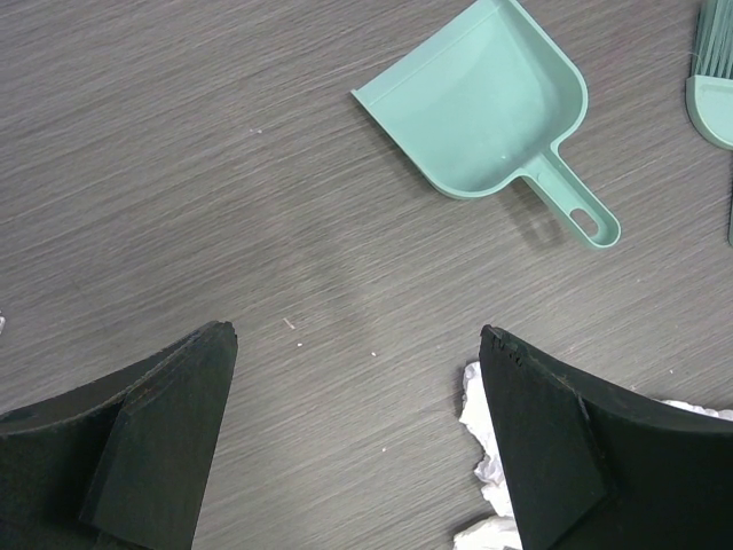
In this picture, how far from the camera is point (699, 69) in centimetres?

The depth is 35.6 cm.

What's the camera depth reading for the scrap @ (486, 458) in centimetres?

Roughly 34.0 cm.

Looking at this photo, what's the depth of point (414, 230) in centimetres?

It's roughly 34.2 cm from the lens.

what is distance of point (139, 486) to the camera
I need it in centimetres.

Approximately 8.6 cm.

